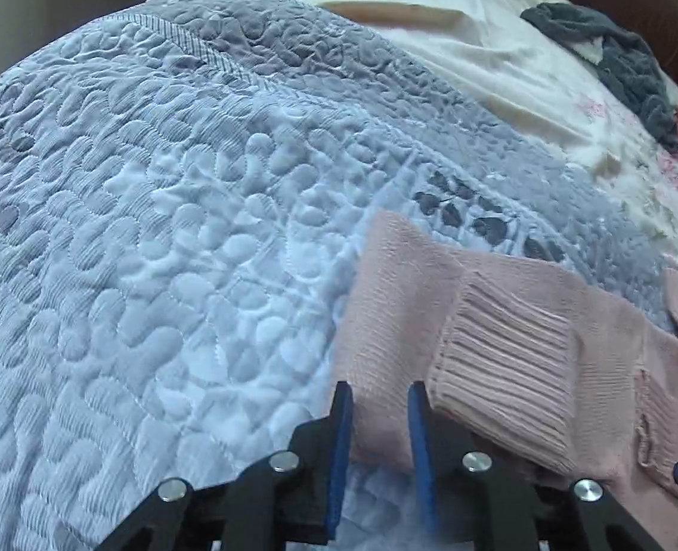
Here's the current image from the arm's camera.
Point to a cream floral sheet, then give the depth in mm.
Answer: [497, 50], 464mm
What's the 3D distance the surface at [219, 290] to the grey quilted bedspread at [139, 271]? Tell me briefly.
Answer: Looks like 43mm.
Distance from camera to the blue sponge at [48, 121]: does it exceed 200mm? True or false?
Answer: There isn't a blue sponge in this view.
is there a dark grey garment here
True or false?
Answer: true
